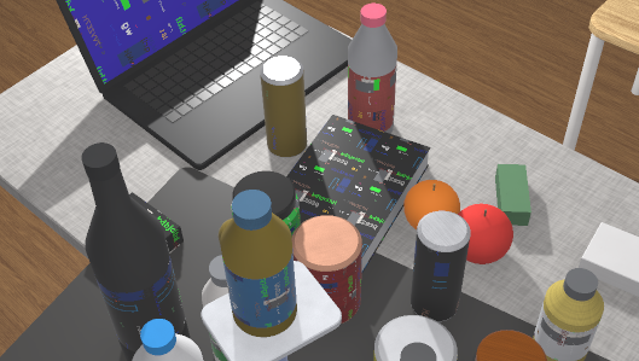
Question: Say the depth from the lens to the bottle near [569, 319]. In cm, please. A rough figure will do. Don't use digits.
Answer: Eighty-seven centimetres.

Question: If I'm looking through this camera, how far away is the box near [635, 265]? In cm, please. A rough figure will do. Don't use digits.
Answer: Ninety-nine centimetres.

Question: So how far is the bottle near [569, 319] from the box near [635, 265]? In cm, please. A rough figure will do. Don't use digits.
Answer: Seventeen centimetres.

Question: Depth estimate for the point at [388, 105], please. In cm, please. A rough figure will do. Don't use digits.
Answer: One hundred twelve centimetres.

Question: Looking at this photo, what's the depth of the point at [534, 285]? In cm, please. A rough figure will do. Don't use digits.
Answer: One hundred centimetres.

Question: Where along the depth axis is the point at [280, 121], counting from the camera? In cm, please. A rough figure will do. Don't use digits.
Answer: One hundred nine centimetres.

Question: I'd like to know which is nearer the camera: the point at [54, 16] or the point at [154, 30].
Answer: The point at [154, 30].

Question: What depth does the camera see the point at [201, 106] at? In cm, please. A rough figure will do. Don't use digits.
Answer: One hundred twenty centimetres.

